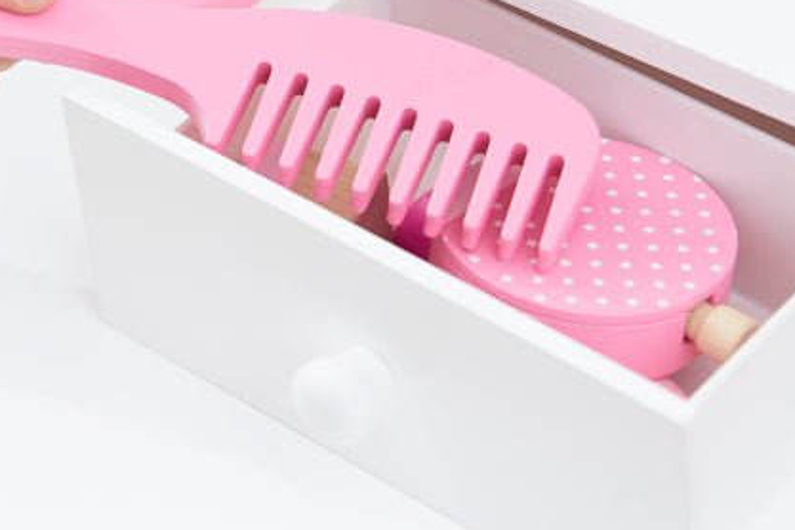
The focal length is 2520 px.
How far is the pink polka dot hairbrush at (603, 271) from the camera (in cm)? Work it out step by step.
Opposite edges: (442, 234), (687, 364)
True size across the line of sight: about 7.2 cm
Apparent size = sqrt((687 - 442)^2 + (364 - 234)^2) = 277 px
Depth = focal length * true size / apparent size = 2520 * 7.2 / 277 = 65.5 cm
